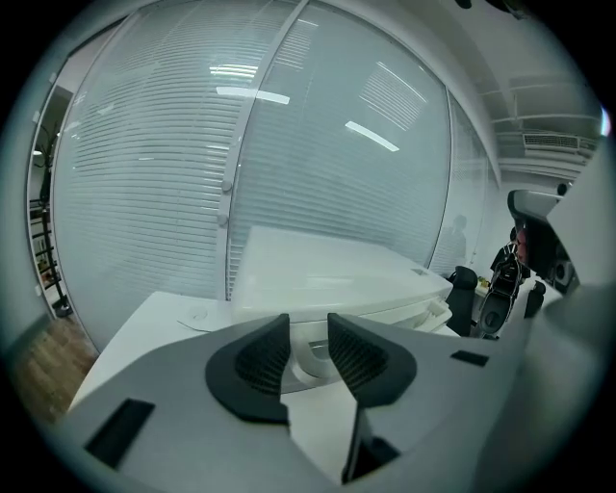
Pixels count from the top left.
distance from point (281, 261) to point (264, 157)?
A: 151.1 centimeters B: 71.4 centimeters C: 33.7 centimeters
-> C
Is the distance from the camera to point (396, 263) smaller than the distance from the camera to point (286, 222)?
A: Yes B: No
-> A
Give me the range from the camera to point (264, 157).
A: 165.9 centimeters B: 99.3 centimeters C: 59.4 centimeters D: 35.6 centimeters
-> D
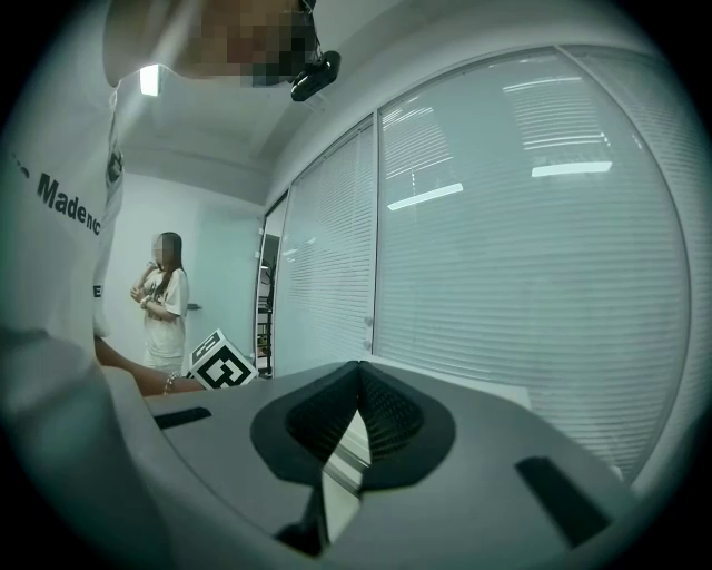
distance from point (210, 286) to point (296, 216)?
A: 132.2 centimeters B: 68.4 centimeters C: 35.4 centimeters
-> A
Is the distance from the camera to point (292, 308) smaller than the distance from the camera to point (406, 362)?
A: Yes B: No
-> B
Give me the range from the camera to point (261, 147).
A: 304.4 centimeters B: 180.1 centimeters
-> B
